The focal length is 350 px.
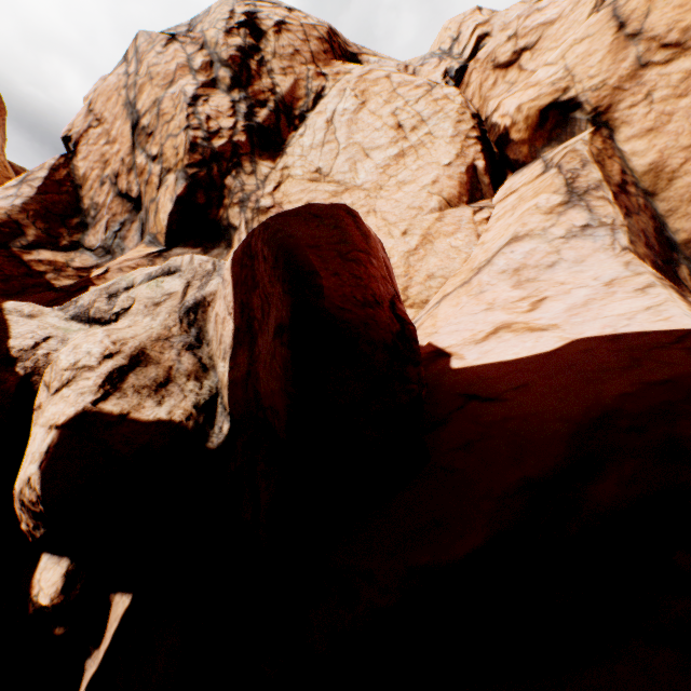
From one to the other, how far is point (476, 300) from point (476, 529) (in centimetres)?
621

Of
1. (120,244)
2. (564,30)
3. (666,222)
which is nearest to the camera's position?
(666,222)

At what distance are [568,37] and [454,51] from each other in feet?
28.4

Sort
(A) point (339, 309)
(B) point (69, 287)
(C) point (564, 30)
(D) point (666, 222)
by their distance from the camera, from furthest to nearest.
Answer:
(C) point (564, 30)
(B) point (69, 287)
(D) point (666, 222)
(A) point (339, 309)

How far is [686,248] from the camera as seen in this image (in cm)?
1023

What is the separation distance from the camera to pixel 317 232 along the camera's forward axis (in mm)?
4195

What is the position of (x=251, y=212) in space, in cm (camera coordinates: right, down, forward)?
(-426, -601, 1558)

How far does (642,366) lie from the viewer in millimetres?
3975

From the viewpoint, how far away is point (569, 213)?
9.59m

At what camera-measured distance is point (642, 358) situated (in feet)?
13.5

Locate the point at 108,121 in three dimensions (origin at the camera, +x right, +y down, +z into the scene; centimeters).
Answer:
(-1385, -1309, 2019)

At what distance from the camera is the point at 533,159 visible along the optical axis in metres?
14.2

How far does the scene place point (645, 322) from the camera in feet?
16.1

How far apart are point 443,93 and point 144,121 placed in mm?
15619

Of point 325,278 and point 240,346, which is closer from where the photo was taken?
point 325,278

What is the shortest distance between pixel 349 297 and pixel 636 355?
11.9 feet

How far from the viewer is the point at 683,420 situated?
3129 mm

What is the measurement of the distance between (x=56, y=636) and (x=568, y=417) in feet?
25.4

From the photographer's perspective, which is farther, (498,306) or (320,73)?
(320,73)

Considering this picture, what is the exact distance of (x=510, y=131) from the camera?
48.1ft

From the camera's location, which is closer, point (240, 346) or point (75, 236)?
point (240, 346)

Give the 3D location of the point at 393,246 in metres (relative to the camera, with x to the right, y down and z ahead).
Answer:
(1.73, -3.55, 12.43)

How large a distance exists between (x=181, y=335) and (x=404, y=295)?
713cm
